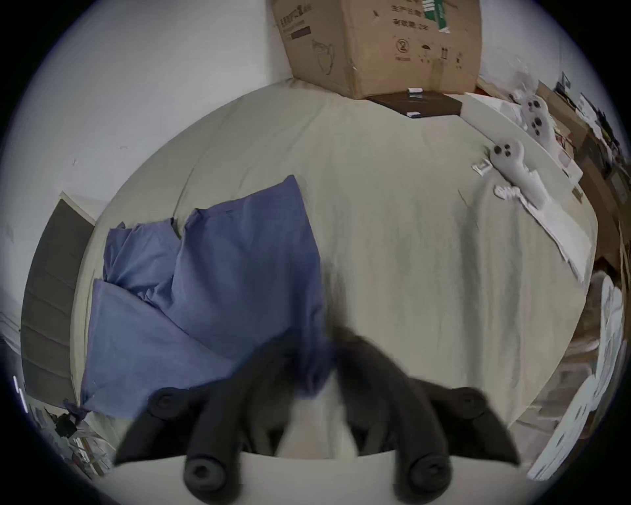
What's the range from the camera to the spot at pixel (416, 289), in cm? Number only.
13.6

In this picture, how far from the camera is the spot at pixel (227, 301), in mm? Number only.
152

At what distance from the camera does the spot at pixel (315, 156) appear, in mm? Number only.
239

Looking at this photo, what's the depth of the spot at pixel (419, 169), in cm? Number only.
19.4

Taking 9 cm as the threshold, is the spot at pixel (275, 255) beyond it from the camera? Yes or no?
Yes

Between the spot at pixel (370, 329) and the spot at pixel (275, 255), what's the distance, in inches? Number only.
3.8

